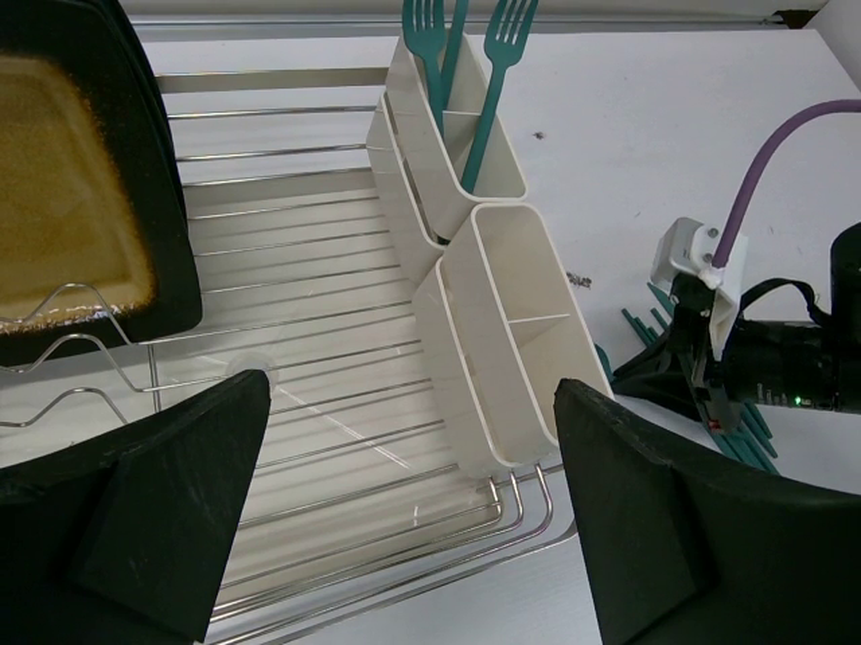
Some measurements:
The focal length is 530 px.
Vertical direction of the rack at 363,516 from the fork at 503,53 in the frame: down
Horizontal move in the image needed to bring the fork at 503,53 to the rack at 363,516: left.
